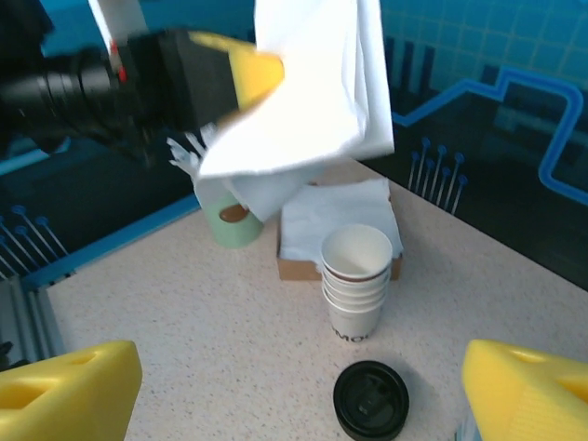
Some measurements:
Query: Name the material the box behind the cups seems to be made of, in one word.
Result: Cardboard
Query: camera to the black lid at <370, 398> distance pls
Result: I'd estimate 44.6 centimeters.
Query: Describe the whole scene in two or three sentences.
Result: A stack of white cups stands on a pale speckled surface, with a round black lid in front and a box holding pale paper or cloth behind. Above them, a dark robotic arm with a yellow gripper tip holds white sheets near a pale green roll or container. The dark and teal walls are decorated with blue circuit-like lines, and yellow gripper fingers show at the lower corners.
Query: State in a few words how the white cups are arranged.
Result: Stacked together, upright
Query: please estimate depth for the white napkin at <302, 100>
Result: About 21.8 centimeters.
